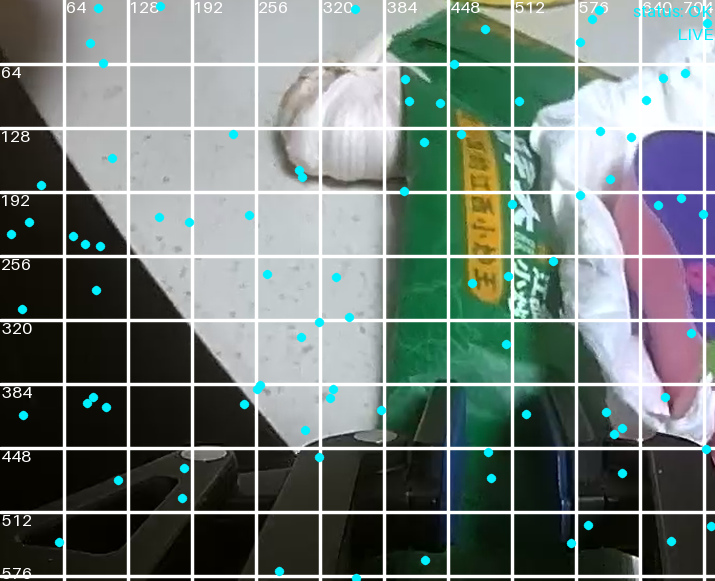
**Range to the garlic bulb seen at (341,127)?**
23.9 centimetres

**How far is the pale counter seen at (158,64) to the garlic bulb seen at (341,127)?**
11.8 centimetres

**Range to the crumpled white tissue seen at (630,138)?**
21.4 centimetres

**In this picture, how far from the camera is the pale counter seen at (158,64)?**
31.5 centimetres

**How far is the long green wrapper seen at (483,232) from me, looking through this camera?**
19.7 centimetres

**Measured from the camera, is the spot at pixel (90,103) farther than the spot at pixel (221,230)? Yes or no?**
Yes

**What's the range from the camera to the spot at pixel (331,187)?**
25.6 centimetres

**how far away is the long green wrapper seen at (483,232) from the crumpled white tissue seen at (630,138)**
5.8 centimetres

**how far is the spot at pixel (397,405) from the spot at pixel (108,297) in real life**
8.9 centimetres

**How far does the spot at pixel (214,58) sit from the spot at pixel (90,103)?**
5.7 centimetres

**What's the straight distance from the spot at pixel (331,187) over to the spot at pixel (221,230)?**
4.0 centimetres

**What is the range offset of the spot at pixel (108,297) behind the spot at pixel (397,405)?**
3.6 centimetres

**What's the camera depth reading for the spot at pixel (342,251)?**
23.5 centimetres

